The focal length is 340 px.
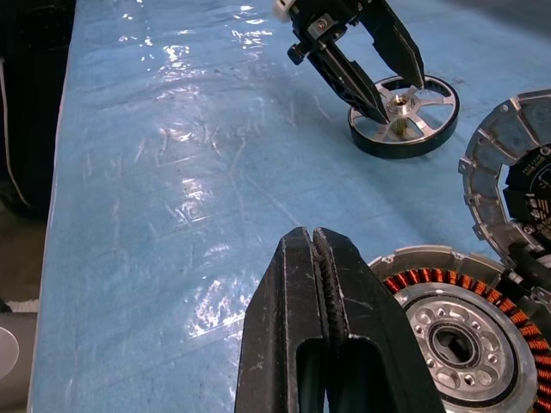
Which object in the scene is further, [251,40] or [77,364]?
[251,40]

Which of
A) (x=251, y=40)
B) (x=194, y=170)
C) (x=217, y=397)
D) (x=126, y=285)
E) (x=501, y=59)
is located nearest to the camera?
(x=217, y=397)

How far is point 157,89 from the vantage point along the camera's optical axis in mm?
378

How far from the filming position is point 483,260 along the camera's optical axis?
16.4 cm

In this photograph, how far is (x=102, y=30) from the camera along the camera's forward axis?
0.54 meters

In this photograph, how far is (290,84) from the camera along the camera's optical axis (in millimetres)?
376

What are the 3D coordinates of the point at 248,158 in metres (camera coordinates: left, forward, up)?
(0.020, 0.282, 0.040)

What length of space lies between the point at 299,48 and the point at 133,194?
167 mm

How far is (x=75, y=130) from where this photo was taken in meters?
0.32

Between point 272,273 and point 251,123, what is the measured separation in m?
0.26

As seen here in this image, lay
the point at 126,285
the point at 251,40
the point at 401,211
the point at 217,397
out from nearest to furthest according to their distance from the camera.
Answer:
the point at 217,397
the point at 126,285
the point at 401,211
the point at 251,40

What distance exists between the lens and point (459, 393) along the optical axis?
0.13 meters

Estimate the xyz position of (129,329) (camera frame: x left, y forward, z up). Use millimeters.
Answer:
(75, 178, -64)

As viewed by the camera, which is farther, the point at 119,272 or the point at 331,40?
the point at 331,40

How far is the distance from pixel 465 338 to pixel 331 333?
113mm

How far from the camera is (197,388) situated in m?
0.16

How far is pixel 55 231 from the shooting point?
0.23 meters

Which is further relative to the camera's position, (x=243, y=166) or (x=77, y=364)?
(x=243, y=166)

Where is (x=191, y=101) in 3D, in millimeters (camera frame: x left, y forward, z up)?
(84, 353, 110)

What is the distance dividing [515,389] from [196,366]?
0.438 ft

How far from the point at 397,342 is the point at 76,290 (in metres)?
0.20

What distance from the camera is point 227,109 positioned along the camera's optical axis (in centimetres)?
34.0

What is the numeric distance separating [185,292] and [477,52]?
17.95 inches
